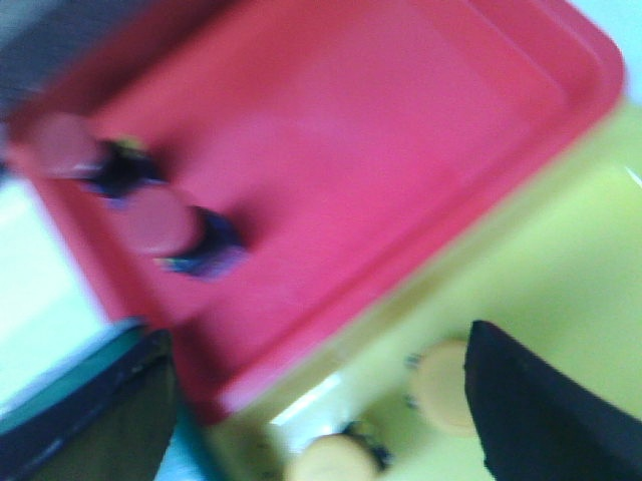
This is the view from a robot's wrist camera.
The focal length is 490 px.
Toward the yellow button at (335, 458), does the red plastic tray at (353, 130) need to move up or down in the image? down
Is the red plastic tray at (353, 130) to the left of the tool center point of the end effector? no
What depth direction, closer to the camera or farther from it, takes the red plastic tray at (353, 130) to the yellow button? closer
